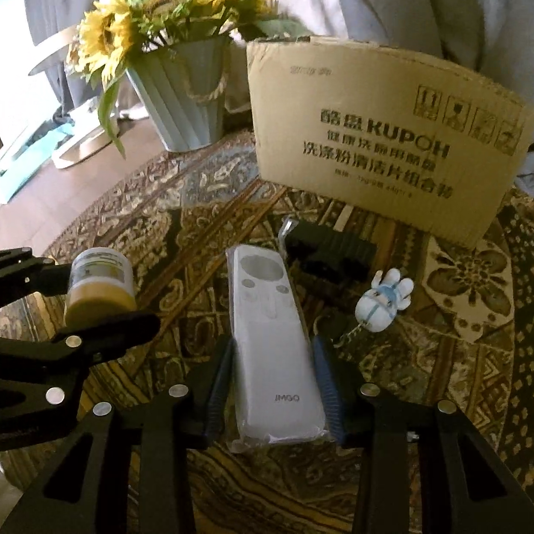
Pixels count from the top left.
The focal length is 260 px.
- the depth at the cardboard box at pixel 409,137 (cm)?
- 15.3 cm.
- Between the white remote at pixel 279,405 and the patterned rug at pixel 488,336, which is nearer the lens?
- The white remote.
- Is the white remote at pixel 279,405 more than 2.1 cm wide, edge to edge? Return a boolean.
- True
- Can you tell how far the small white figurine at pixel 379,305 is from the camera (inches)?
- 5.8 in.
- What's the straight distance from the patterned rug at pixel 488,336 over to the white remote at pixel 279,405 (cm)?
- 17.2 cm.
